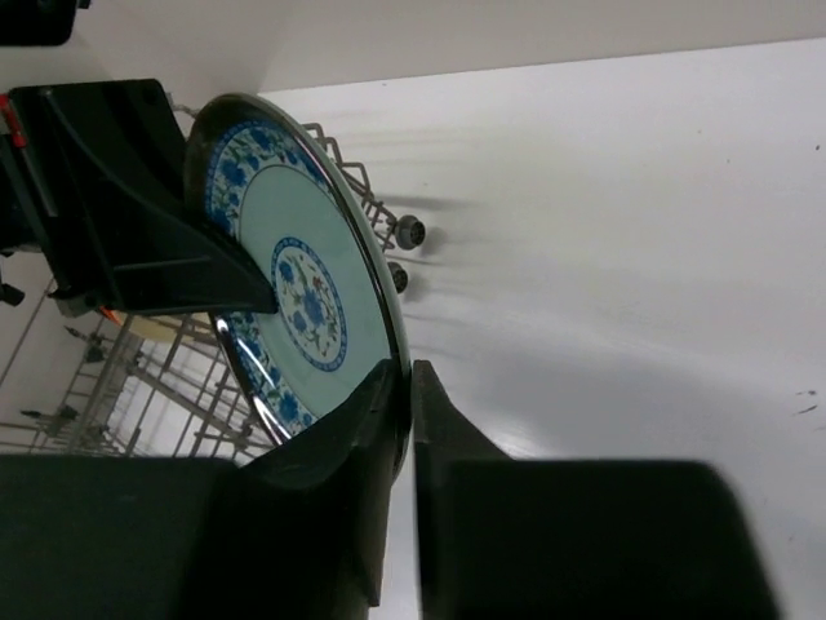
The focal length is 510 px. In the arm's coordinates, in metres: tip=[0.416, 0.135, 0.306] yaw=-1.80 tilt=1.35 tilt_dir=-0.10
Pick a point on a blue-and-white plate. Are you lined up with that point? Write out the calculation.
Blue-and-white plate: at (262, 180)
Going straight down, the gripper lands at: (404, 371)
Gap right in the picture ≈ -0.044 m
Gap up in the picture ≈ 0.071 m
Picture right, in the arm's axes = (cos(yaw), sin(yaw)) = (cos(-1.80), sin(-1.80)) = (-0.227, -0.974)
Picture up, in the arm's axes = (-sin(yaw), cos(yaw)) = (0.974, -0.227)
Move = gap right · picture right + gap up · picture up = -0.044 · (-0.227, -0.974) + 0.071 · (0.974, -0.227) = (0.079, 0.027) m
Target = tip + move = (0.416, 0.135) + (0.079, 0.027) = (0.495, 0.162) m
Length of the move = √(0.079² + 0.027²) = 0.083 m
Lined up (within 0.02 m)? 0.083 ≥ 0.02, so no
